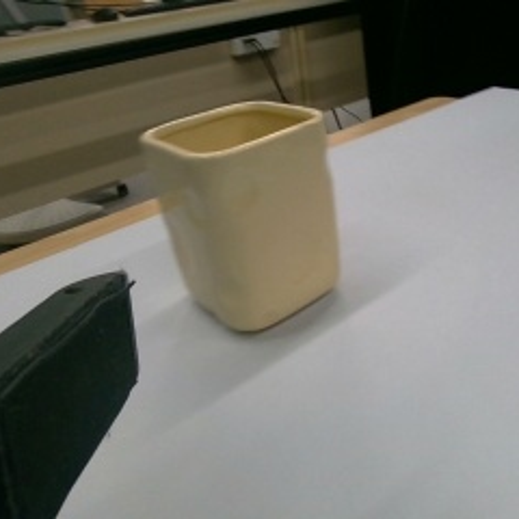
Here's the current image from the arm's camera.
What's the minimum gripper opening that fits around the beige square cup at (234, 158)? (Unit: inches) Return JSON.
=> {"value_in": 3.7}
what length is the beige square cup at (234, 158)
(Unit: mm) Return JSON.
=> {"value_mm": 133}
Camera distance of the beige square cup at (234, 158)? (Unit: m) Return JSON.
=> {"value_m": 0.211}
